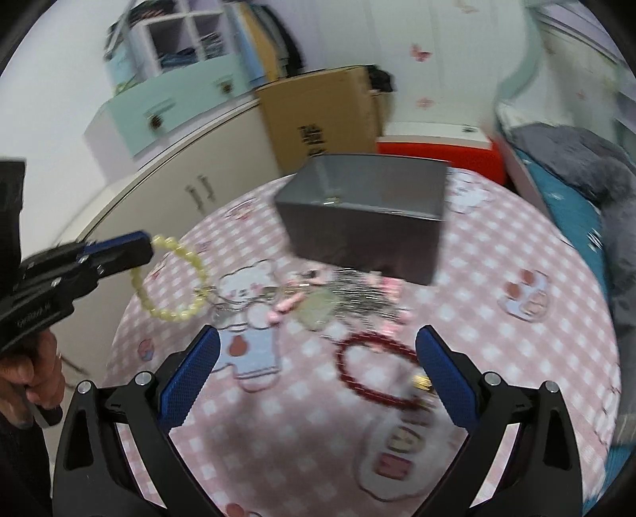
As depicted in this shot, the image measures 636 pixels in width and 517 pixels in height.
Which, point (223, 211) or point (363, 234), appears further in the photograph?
point (223, 211)

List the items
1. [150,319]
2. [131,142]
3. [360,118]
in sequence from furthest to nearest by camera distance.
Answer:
[360,118] → [131,142] → [150,319]

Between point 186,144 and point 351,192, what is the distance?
0.717 metres

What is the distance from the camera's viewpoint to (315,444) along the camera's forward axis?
0.123m

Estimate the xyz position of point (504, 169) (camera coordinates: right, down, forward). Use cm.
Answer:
(106.9, -51.4, 103.2)

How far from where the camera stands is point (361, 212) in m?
0.166

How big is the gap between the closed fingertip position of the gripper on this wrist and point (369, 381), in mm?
59

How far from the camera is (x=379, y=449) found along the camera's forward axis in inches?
4.45

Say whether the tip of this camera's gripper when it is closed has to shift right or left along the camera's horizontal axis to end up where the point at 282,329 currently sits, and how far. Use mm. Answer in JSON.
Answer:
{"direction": "left", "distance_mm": 30}

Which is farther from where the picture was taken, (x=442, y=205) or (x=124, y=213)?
(x=124, y=213)

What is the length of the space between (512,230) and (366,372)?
20.7 cm

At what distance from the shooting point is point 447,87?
1086 millimetres

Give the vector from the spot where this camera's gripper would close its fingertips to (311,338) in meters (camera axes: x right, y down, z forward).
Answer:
(-0.005, 0.024, 0.052)

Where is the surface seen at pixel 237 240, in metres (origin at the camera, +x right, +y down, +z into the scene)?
(-0.098, -0.023, 0.291)

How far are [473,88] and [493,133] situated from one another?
0.332m

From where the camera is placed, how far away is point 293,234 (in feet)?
0.726

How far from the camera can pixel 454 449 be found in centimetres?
9.8

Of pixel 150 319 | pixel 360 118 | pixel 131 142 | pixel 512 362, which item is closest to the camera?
pixel 512 362

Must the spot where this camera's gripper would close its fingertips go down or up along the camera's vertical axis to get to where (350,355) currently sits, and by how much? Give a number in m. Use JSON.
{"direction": "down", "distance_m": 0.032}

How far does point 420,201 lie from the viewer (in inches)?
9.22

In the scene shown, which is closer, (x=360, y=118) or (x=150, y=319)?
(x=150, y=319)

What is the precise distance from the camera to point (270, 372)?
0.548ft

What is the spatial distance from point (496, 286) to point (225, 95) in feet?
3.890

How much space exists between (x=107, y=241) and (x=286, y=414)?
6.57 inches

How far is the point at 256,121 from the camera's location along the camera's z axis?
0.969m

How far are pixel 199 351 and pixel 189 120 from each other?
1.005 meters

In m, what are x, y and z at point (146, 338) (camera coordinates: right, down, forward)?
(-0.188, 0.087, 0.212)
